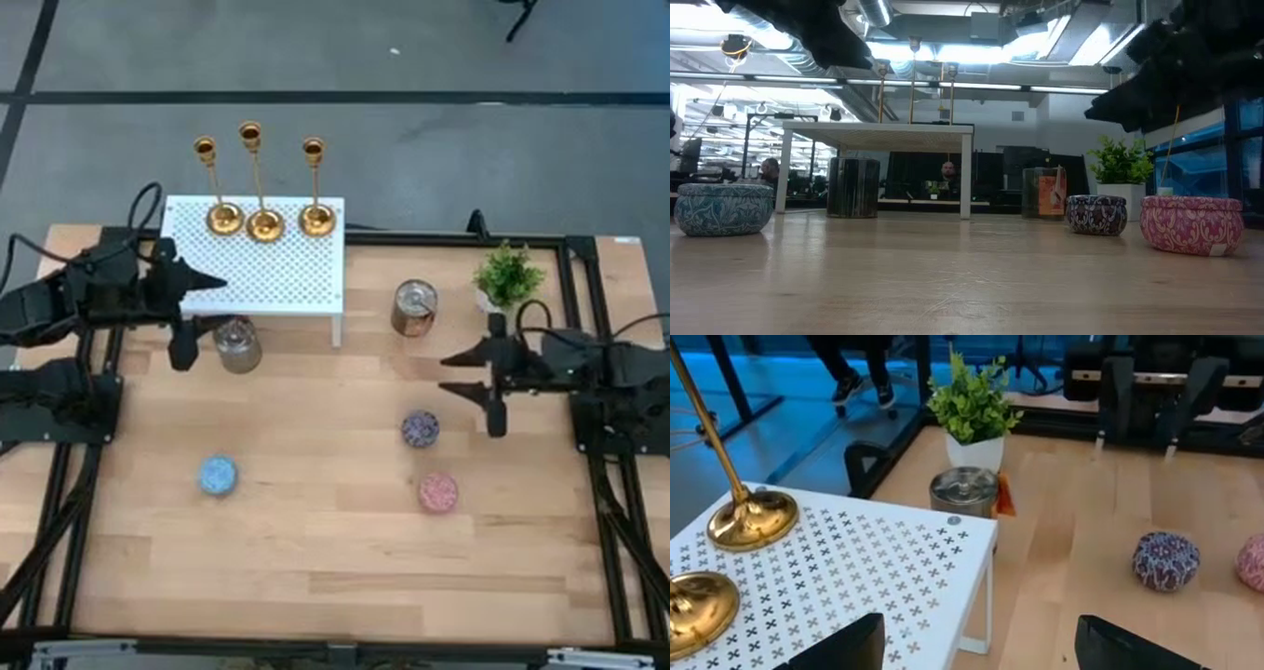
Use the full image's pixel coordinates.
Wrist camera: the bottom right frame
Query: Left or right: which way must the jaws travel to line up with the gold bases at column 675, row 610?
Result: left
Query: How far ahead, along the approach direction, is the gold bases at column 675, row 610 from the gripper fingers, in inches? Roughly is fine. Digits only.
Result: 4
